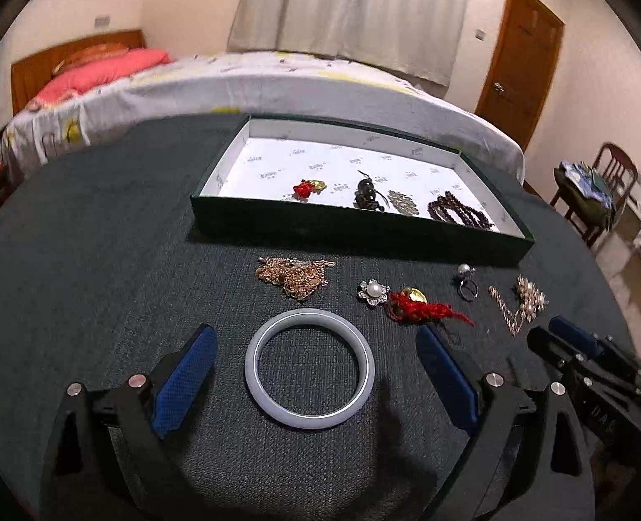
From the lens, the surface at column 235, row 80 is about 45.5 centimeters away.
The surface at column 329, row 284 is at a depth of 17.3 centimeters.
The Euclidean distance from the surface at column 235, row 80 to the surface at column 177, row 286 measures 53.1 centimeters.
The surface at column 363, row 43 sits 129.5 centimeters from the camera.
